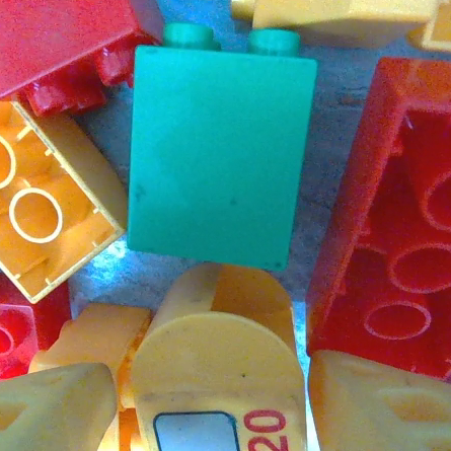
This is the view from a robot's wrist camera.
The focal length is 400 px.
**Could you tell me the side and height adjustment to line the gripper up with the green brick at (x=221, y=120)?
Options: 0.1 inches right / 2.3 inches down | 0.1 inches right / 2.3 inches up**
0.1 inches right / 2.3 inches up

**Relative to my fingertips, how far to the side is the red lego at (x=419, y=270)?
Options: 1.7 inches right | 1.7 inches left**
1.7 inches right

